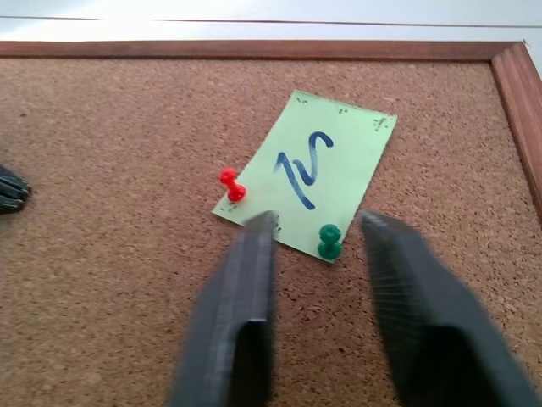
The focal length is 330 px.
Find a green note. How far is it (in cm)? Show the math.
Location: (309, 173)
Edge pixels: (262, 145), (365, 191)
Size in pixels = √((365 - 262)² + (191 - 145)²) = 113 px
Actual size ≈ 5.0 cm
Distance = focal length · actual size / size in pixels = 330 · 5.0 / 113 = 14.6 cm
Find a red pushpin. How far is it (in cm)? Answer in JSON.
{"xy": [235, 191], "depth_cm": 12.9}
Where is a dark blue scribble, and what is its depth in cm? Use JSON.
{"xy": [283, 160], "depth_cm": 14.4}
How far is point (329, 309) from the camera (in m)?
0.106
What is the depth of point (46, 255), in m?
0.127
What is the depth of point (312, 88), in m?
0.172
